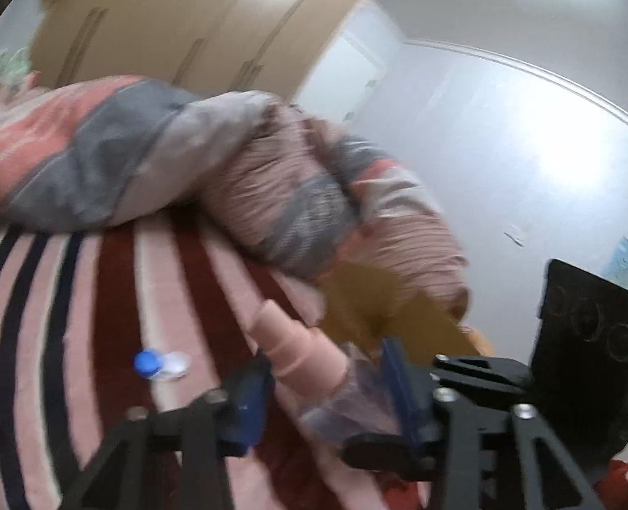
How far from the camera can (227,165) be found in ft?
1.733

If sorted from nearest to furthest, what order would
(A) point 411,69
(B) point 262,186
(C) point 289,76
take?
(B) point 262,186
(C) point 289,76
(A) point 411,69

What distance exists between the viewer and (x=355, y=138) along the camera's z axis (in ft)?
2.291

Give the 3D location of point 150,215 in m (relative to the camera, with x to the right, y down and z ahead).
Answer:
(-0.370, -0.094, 0.549)

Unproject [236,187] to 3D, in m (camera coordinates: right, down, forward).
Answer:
(-0.160, -0.140, 0.548)

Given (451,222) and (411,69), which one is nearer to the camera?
(451,222)

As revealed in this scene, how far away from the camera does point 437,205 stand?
0.558m

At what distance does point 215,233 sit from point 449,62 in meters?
2.905

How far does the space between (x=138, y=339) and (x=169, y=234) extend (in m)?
0.295

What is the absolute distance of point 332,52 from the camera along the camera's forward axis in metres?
2.251

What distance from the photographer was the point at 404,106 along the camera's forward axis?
7.991 ft

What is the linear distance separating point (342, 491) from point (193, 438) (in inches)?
11.25

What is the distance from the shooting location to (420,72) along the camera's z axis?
2340 millimetres

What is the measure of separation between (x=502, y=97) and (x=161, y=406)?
2.797m

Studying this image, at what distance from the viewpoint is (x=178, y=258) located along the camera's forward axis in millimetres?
476

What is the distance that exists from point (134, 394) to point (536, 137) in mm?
2562

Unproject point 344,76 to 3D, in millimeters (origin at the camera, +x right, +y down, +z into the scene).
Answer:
(298, -1903, 2518)

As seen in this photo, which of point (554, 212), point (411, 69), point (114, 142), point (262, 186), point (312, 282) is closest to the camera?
point (114, 142)

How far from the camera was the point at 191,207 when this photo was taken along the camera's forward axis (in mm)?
681

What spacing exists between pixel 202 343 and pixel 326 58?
2851 mm

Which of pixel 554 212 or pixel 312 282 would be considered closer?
pixel 312 282

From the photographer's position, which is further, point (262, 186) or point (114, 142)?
point (262, 186)

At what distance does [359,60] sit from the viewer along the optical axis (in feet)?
8.006
